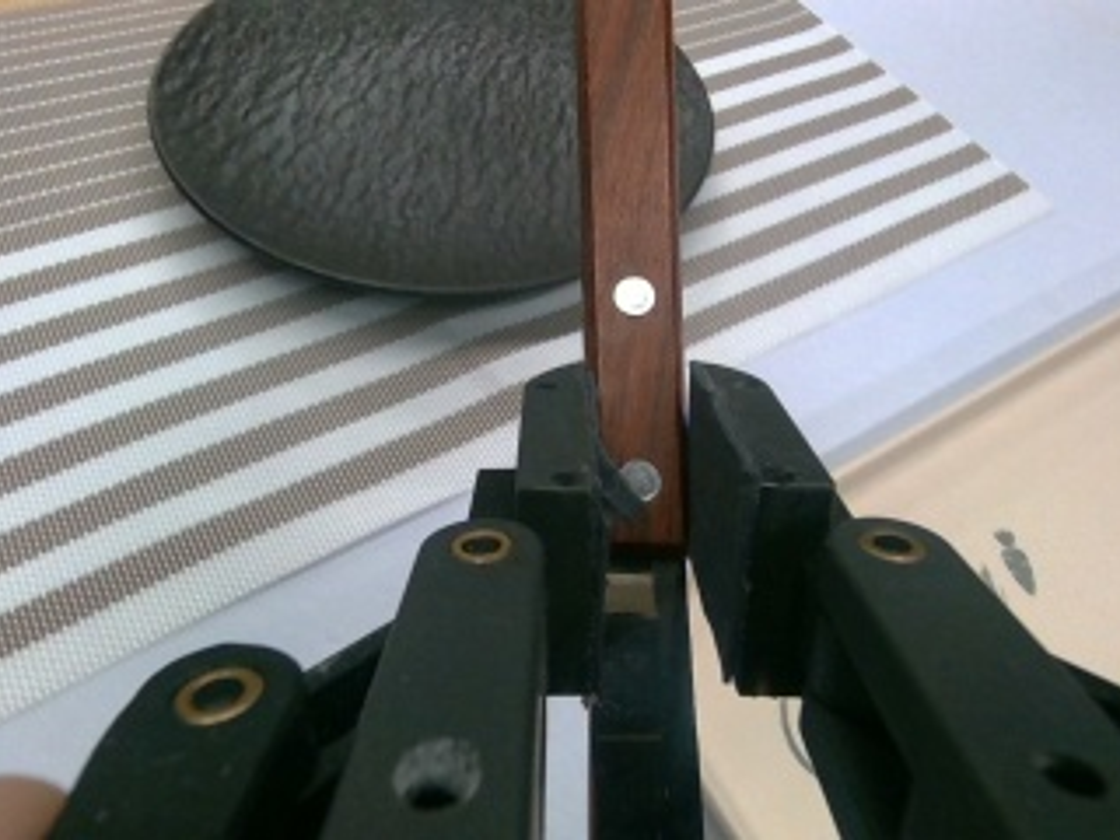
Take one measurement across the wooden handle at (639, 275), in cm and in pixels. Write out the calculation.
Physical span ≈ 1.2 cm
Edge pixels: (587, 277), (678, 275)
Apparent span = √((678 - 587)² + (277 - 275)²) = 91 px
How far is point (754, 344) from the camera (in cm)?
26.7
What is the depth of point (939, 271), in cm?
30.0
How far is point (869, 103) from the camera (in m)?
0.356
